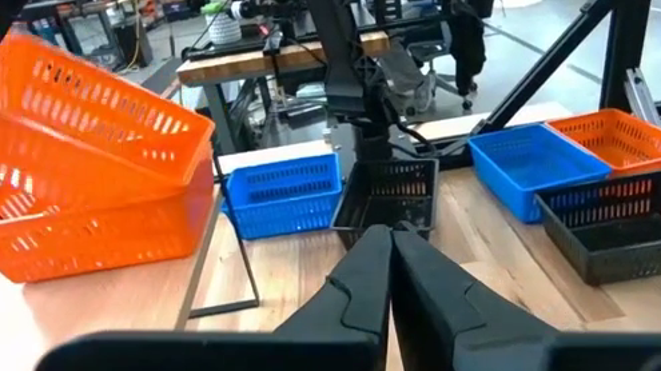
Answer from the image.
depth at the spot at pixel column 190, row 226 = 0.306 m
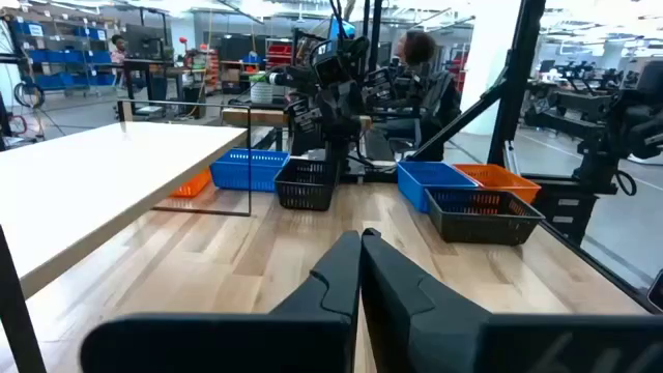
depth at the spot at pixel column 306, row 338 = 0.034 m
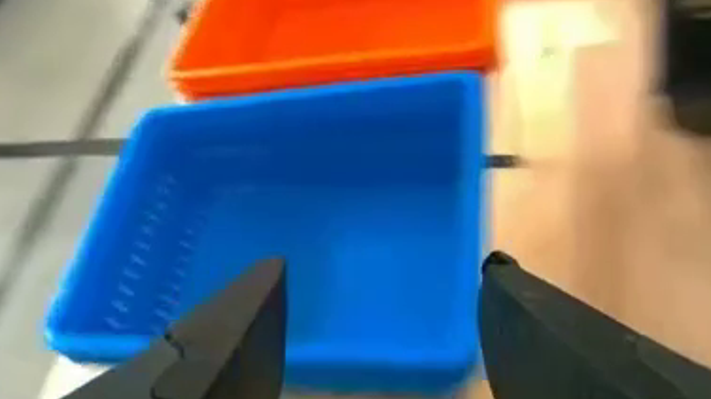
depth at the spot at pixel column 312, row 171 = 0.281 m
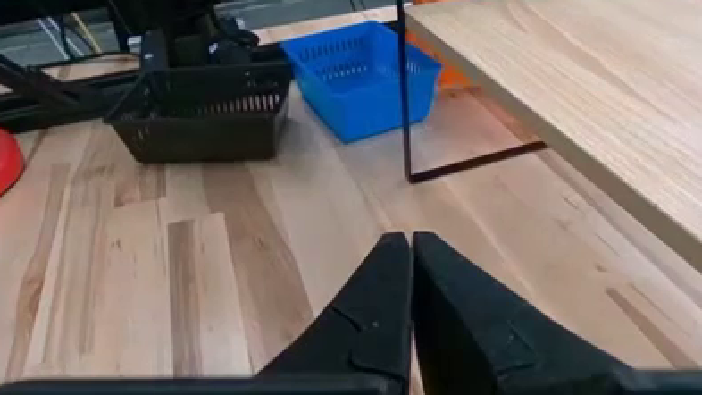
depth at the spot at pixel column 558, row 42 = 0.329 m
